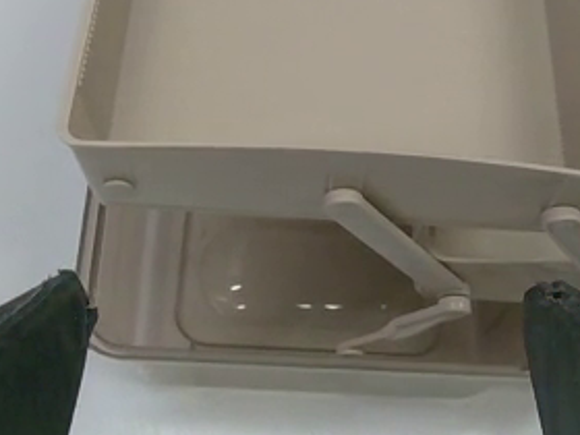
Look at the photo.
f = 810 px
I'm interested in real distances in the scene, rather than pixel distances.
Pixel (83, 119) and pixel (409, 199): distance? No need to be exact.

10 cm

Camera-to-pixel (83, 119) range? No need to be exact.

25 cm

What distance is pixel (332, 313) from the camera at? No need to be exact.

46 cm

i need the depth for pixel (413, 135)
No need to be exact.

28 cm

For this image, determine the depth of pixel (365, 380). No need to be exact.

44 cm

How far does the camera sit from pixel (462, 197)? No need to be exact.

25 cm

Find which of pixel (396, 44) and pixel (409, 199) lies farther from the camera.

pixel (396, 44)

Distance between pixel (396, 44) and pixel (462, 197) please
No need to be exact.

7 cm

